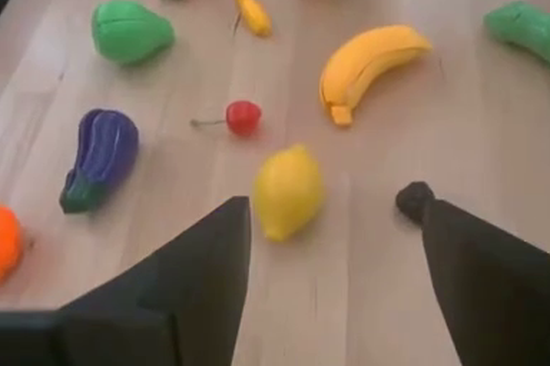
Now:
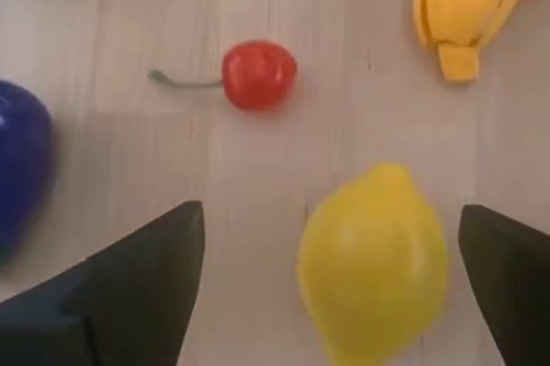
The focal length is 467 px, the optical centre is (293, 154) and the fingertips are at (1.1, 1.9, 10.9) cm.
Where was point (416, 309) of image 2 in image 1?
[304, 201]
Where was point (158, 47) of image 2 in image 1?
[195, 111]
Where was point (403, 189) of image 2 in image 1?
[302, 154]
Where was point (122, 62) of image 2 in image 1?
[176, 117]
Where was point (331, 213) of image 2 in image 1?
[268, 165]
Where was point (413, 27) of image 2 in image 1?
[322, 103]
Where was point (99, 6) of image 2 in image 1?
[167, 94]
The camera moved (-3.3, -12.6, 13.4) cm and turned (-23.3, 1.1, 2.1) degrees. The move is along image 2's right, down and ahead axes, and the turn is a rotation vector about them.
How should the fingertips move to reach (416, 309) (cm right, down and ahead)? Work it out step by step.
In image 1: (304, 201)
Lens distortion: small
Corrected for the turn = (304, 201) rotated by (23.3, -1.1, -2.1) degrees = (293, 6)
Shift in y = 6 − 309 = -303 px
Pixels from centre = 6 − 154 = -148 px
Depth = (focal length × move down − pixels from centre × move ahead) ÷ shift = (467 × (-12.6) − (-148) × 13.4) ÷ (-303) = (-5884.2 − (-1983.2)) ÷ (-303) = -3901 ÷ (-303) = 12.9 cm
Right of the camera = (x − centre x) × depth ÷ focal length = (416 − 293) × 12.9 ÷ 467 = 3.4 cm
Down from the camera = (y − centre y) × depth ÷ focal length = (309 − 154) × 12.9 ÷ 467 = 4.3 cm
Offset = (right, down, depth) − fingertips = (3.4, 4.3, 12.9) − (1.1, 1.9, 10.9) = (2.3, 2.4, 2.0) cm
Is that point where the fingertips would close? no
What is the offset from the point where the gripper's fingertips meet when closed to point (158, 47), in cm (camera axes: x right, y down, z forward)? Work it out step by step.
In image 1: (195, 111)
Lens distortion: small
Corrected for the turn = (195, 111) rotated by (23.3, -1.1, -2.1) degrees = (166, -96)
Shift in y = -96 − 47 = -143 px
Pixels from centre = -96 − 154 = -250 px
Depth = (focal length × move down − pixels from centre × move ahead) ÷ shift = (467 × (-12.6) − (-250) × 13.4) ÷ (-143) = (-5884.2 − (-3350)) ÷ (-143) = -2534.2 ÷ (-143) = 17.7 cm
Right of the camera = (x − centre x) × depth ÷ focal length = (158 − 293) × 17.7 ÷ 467 = -5.1 cm
Down from the camera = (y − centre y) × depth ÷ focal length = (47 − 154) × 17.7 ÷ 467 = -4.1 cm
Offset = (right, down, depth) − fingertips = (-5.1, -4.1, 17.7) − (1.1, 1.9, 10.9) = (-6.2, -6.0, 6.8) cm
Is that point where the fingertips would close? no
